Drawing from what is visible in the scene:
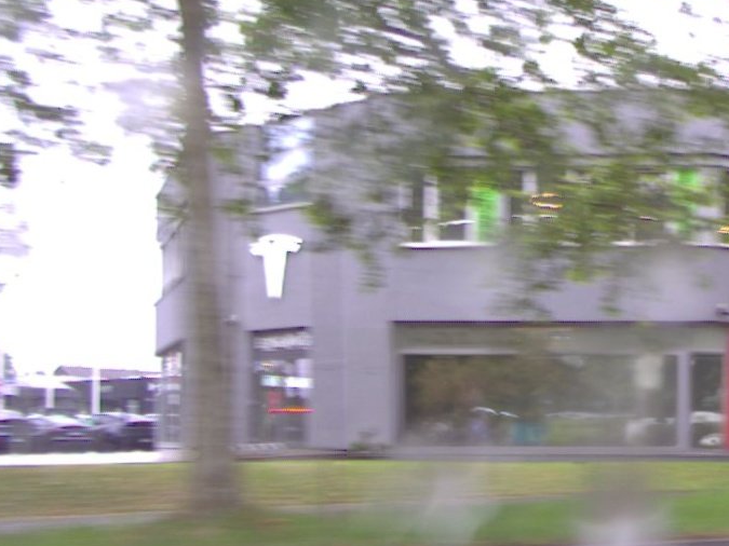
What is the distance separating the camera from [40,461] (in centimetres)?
1790

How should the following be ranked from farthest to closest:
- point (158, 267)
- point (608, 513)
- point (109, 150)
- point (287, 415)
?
point (158, 267)
point (287, 415)
point (109, 150)
point (608, 513)

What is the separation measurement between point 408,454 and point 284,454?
2.67 m

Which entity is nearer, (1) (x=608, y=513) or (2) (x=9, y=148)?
(1) (x=608, y=513)

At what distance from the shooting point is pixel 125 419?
42260 millimetres

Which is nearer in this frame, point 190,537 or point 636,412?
point 190,537

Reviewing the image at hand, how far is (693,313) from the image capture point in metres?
24.0

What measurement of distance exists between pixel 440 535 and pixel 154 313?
26.8 metres

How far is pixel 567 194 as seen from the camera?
57.5 feet

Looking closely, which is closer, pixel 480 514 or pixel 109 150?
pixel 480 514

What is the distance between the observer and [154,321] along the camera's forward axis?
3602 cm

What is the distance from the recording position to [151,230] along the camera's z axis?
126ft

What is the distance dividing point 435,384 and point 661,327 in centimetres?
1251

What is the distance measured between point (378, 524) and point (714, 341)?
15397 mm

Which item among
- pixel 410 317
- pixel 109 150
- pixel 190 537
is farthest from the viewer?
pixel 410 317

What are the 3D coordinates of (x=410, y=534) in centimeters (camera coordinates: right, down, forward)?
(46, 251, 1050)

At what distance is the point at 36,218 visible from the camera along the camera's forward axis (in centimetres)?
1545

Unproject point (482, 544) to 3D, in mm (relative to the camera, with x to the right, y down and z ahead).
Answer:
(1158, 2593, 10371)

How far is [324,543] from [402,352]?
1572 cm

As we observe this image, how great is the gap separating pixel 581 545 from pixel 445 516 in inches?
62.2

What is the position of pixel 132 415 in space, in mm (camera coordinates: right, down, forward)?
(-8786, 5414, 42866)

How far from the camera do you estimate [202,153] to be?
39.0 ft

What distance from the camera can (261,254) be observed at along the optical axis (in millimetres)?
28693
